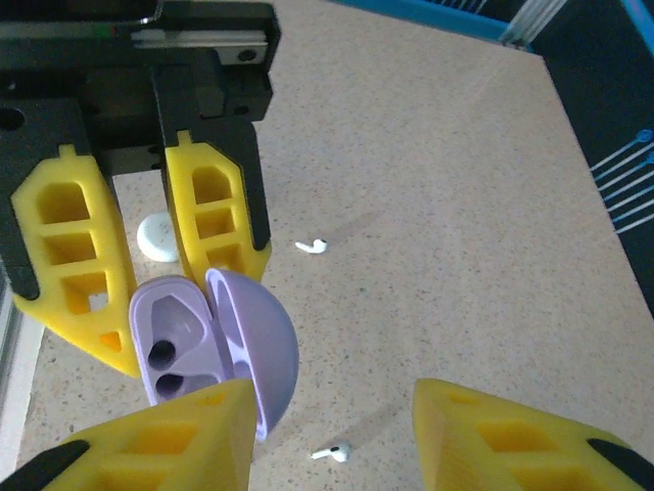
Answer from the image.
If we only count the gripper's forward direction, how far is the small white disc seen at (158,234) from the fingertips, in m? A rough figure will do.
About 0.26 m
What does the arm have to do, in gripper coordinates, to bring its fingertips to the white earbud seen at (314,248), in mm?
Left 18 mm, then down 110 mm, then forward 304 mm
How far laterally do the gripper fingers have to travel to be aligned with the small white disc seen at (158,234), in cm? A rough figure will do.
Left 15 cm
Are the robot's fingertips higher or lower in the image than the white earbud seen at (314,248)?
Lower
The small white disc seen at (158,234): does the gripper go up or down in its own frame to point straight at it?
Down
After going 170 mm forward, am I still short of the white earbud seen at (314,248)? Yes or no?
Yes
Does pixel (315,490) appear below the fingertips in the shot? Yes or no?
Yes
